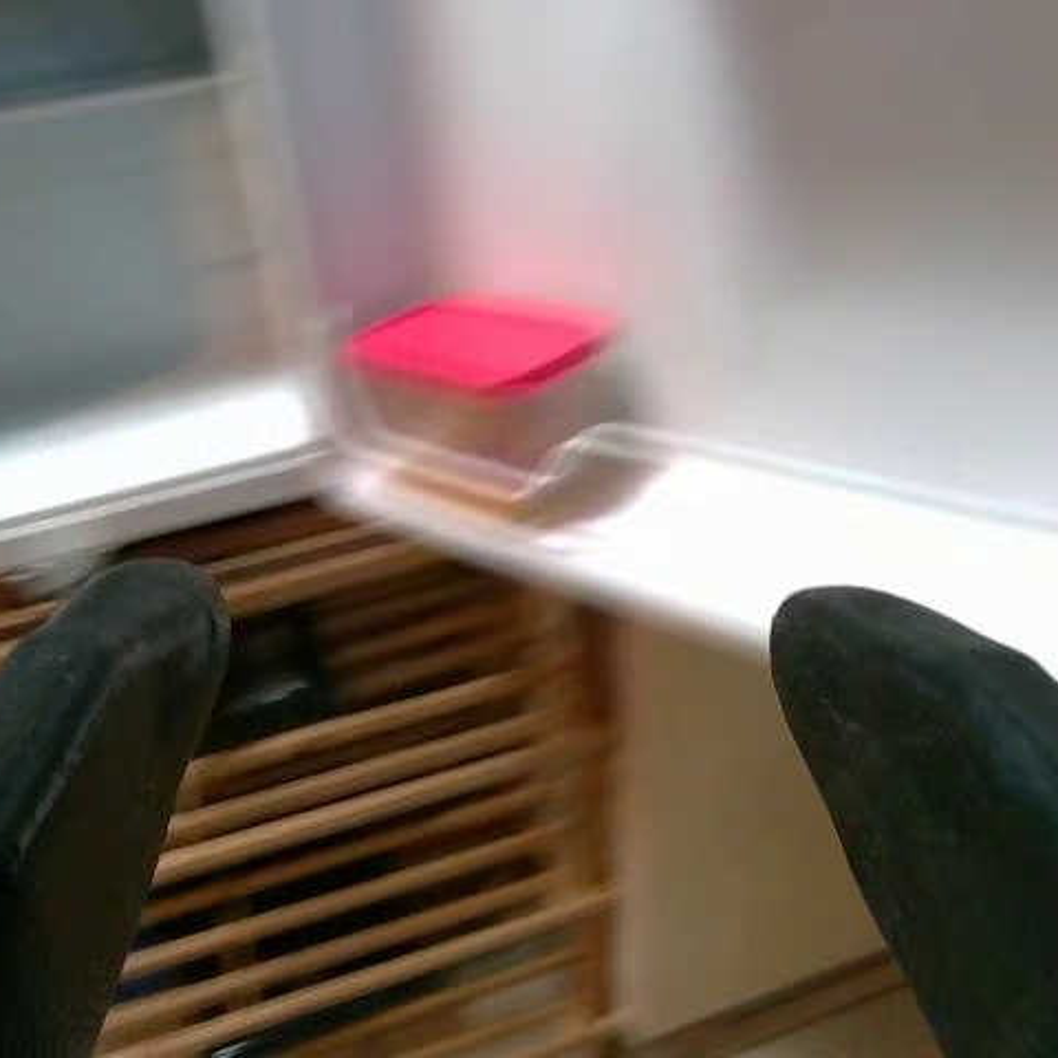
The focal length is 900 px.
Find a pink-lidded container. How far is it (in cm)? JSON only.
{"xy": [479, 384], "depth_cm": 29.9}
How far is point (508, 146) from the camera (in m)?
0.320
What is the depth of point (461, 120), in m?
0.324
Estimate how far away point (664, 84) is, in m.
0.274
